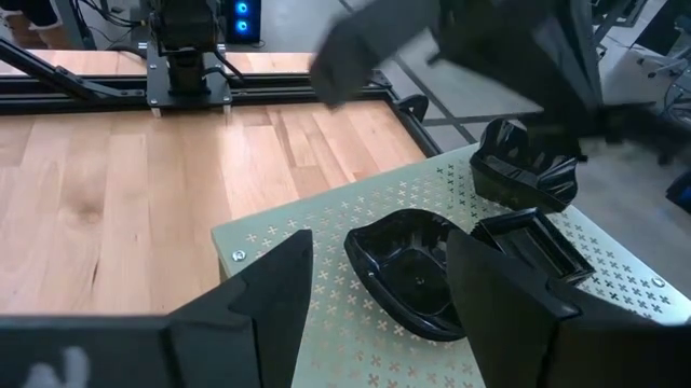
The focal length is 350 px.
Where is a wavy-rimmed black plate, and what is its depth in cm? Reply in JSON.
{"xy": [415, 268], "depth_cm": 24.2}
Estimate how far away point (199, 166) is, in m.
0.488
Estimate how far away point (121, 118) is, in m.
0.526
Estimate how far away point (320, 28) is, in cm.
289.2
